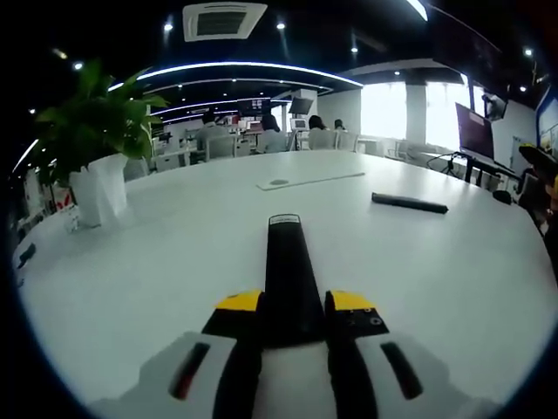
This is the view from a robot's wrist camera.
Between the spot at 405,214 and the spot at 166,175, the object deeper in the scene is the spot at 166,175.
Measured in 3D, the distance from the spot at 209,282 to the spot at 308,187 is 28 centimetres.
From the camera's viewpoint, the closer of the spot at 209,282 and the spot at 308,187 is the spot at 209,282.
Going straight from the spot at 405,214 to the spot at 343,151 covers 87 centimetres.
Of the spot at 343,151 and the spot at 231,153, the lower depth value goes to the spot at 343,151.
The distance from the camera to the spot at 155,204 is 32 centimetres.
